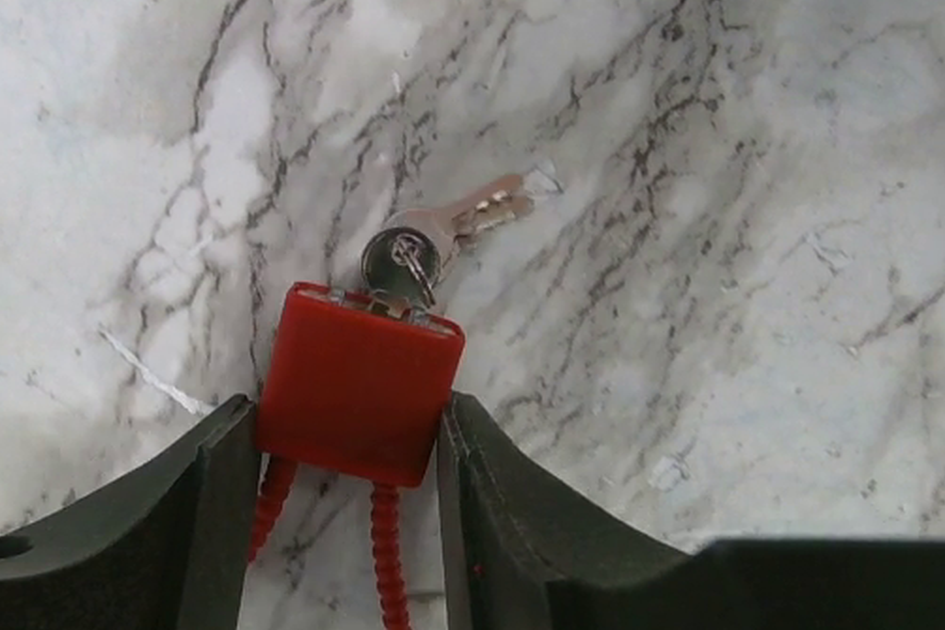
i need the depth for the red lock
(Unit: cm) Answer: 13
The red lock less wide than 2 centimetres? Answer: No.
